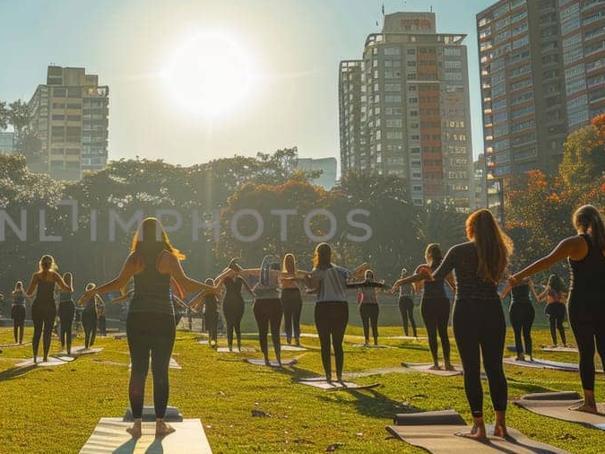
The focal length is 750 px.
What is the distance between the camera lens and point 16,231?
183 ft

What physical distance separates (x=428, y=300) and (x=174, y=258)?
24.5 feet

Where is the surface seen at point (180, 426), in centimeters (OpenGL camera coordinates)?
(-128, -208, -773)

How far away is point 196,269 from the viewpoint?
65.5 metres

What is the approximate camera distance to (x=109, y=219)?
66.7 m

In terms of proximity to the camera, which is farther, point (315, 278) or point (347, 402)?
point (315, 278)

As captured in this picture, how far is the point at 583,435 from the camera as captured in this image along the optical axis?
756 cm

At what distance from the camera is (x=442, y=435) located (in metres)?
7.44

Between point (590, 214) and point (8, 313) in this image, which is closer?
point (590, 214)

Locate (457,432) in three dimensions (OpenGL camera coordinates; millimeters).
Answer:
(1431, -1969, -7600)

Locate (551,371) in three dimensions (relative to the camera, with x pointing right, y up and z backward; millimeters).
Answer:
(4392, -2608, -14717)

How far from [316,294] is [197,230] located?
5708cm

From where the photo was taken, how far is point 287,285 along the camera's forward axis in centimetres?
1358

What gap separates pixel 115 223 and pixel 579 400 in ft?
198

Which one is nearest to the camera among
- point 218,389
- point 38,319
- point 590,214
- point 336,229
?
point 590,214

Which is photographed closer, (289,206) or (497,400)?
(497,400)

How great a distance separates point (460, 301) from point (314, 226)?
5706 centimetres

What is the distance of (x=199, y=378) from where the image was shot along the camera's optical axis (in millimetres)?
13246

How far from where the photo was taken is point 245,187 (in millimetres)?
66109

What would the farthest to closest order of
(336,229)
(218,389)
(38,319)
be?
(336,229)
(38,319)
(218,389)

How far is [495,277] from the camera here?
7.61m

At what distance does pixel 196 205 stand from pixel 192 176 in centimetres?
338

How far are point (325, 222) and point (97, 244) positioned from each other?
20.1 meters
